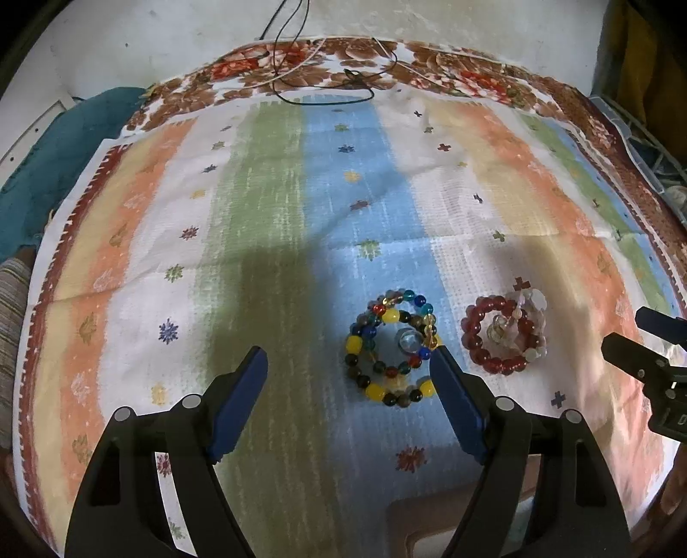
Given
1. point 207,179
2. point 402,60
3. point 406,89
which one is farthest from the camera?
point 402,60

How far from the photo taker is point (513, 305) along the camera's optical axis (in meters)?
0.206

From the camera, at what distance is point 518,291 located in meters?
0.214

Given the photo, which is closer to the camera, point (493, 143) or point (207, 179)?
point (207, 179)

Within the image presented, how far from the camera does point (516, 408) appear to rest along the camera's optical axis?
2.58 inches

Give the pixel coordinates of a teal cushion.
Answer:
(47,159)

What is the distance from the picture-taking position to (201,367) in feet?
0.580

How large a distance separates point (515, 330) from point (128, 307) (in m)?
0.367

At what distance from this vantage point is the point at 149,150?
35.2cm

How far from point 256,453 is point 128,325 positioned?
6.76 inches

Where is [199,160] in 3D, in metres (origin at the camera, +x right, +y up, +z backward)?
(-0.219, 0.180, -0.314)

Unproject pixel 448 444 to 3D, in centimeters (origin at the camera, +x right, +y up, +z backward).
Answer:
(7.2, -11.6, -15.5)

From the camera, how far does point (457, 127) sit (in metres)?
0.371

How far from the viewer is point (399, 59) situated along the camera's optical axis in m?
0.500

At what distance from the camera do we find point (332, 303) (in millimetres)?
211

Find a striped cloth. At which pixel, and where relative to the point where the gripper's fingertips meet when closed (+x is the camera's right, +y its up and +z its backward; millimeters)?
(279, 241), offset (-64, 74, -111)

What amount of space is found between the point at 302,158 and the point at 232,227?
0.434 ft

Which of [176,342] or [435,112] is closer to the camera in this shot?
[176,342]

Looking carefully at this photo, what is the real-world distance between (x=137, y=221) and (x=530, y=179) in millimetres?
565
